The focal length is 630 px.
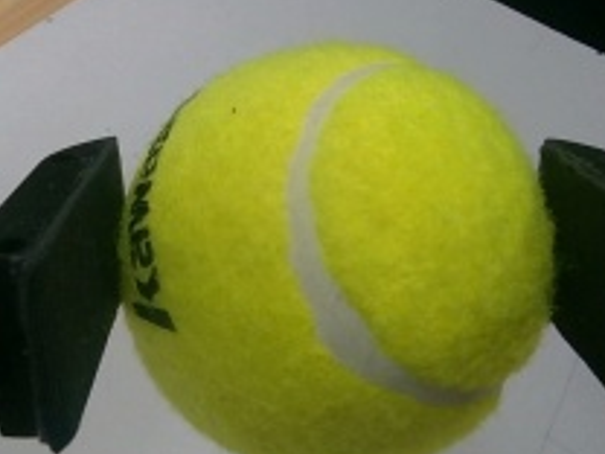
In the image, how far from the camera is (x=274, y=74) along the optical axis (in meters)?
0.095

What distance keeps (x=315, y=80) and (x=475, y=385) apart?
0.164 feet

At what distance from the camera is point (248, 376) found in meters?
0.087

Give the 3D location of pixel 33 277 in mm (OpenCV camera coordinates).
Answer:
(-32, 6, 74)

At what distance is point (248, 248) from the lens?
85mm

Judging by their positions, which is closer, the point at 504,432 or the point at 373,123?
the point at 373,123

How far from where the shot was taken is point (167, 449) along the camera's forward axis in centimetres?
21.1

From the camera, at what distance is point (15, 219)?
3.23 inches

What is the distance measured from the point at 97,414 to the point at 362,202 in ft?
0.547

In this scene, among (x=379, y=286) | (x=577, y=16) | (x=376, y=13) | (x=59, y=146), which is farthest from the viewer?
(x=577, y=16)

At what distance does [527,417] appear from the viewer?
24.1 cm

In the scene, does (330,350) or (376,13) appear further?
(376,13)

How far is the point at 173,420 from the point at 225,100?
15.4 cm

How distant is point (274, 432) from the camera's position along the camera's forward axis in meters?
0.089

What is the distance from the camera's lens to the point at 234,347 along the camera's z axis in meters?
0.087

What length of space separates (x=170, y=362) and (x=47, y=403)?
2.0cm

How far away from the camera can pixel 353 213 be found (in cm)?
8.3

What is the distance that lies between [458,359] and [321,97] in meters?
0.041

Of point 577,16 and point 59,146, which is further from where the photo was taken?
point 577,16

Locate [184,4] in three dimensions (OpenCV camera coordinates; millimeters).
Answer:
(-66, -125, 355)

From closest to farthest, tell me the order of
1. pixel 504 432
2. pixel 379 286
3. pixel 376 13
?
pixel 379 286 → pixel 504 432 → pixel 376 13

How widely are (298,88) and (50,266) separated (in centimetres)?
4.2

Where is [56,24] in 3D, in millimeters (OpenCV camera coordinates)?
(-129, -106, 328)
